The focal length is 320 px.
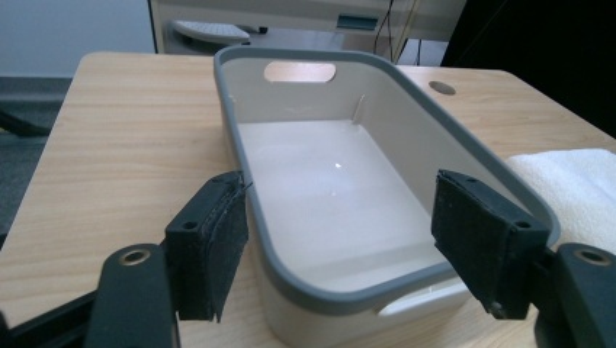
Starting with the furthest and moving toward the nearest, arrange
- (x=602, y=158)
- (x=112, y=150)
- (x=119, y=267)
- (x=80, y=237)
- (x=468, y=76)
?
(x=468, y=76), (x=602, y=158), (x=112, y=150), (x=80, y=237), (x=119, y=267)

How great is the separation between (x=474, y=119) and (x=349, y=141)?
242 mm

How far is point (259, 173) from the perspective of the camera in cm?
30.8

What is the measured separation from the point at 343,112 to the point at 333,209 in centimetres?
15.4

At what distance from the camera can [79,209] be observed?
0.244m

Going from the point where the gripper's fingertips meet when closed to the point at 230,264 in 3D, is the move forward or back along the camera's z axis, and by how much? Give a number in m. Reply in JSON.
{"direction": "back", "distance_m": 0.031}

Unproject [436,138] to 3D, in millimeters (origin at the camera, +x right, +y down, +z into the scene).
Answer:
(119, -33, 292)

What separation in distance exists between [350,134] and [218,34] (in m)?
1.646

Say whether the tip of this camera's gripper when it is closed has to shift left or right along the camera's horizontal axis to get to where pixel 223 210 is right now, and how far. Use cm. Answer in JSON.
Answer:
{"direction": "left", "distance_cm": 3.1}

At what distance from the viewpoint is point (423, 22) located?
5.236 feet

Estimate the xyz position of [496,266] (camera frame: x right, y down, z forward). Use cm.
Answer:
(4.3, 2.1, 7.2)

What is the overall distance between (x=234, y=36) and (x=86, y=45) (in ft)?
2.613

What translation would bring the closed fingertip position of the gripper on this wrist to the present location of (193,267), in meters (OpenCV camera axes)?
(-0.034, 0.013, -0.045)

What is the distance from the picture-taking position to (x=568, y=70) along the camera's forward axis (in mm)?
1068

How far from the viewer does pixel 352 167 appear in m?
0.341

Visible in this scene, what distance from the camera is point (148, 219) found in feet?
0.818

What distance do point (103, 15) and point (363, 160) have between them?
49.55 inches

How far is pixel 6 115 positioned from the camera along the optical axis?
100.9cm

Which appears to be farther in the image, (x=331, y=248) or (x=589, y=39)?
(x=589, y=39)

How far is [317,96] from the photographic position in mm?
372

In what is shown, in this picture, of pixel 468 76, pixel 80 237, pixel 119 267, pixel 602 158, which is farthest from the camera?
pixel 468 76

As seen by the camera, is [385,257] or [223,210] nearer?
[223,210]

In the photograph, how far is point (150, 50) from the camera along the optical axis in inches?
50.40

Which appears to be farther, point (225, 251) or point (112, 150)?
point (112, 150)

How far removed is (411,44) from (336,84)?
1.681m

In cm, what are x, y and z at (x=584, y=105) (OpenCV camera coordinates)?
(91.8, -23.0, 103.9)

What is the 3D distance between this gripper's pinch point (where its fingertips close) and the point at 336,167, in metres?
0.224
